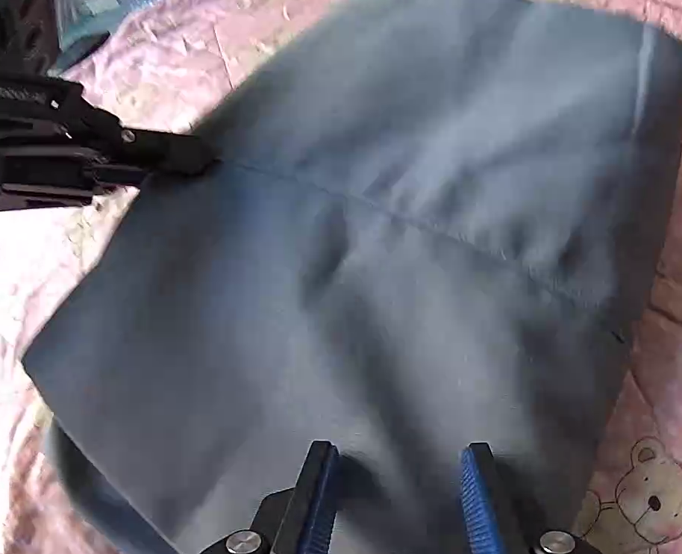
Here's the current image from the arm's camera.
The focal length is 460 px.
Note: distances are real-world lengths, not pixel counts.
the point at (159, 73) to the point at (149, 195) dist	21.0 centimetres
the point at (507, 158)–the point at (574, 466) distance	10.1 centimetres
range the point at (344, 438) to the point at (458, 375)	3.6 centimetres
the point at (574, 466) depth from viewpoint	10.6 centimetres
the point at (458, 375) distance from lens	12.0 centimetres
